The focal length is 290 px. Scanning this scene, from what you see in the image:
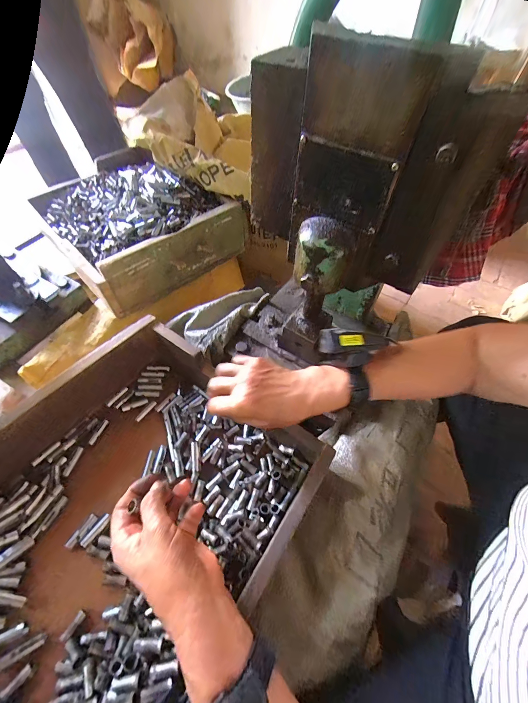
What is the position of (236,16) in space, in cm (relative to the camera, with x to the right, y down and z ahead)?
(-11.3, -139.3, 121.0)

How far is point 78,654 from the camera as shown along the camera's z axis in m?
0.270

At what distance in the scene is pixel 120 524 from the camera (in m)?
0.265

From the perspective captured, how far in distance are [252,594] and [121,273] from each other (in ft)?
1.654

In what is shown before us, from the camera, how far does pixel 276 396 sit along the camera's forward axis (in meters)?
0.324

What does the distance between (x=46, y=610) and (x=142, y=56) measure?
207.7cm

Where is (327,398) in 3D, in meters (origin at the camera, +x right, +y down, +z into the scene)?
(0.073, 0.054, 0.335)

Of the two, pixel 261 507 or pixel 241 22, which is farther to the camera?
pixel 241 22

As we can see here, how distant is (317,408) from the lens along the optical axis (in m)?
0.337

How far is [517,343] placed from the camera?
0.301 metres

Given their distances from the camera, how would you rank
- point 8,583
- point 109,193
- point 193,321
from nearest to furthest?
point 8,583 → point 193,321 → point 109,193

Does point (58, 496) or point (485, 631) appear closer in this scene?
point (485, 631)

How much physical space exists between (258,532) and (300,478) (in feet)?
0.286

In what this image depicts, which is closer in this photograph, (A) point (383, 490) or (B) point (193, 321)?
(A) point (383, 490)

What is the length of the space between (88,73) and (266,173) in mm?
963

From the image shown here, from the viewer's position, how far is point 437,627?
0.390 meters

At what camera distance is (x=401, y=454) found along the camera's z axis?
16.31 inches

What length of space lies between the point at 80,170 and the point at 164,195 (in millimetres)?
820

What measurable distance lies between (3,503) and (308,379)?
1.272ft

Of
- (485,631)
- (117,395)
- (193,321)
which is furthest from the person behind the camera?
(193,321)

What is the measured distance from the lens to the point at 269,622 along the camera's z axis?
31.0 cm

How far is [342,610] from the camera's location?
0.320m

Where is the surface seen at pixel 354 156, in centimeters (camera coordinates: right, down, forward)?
(7.4, -16.0, 23.8)
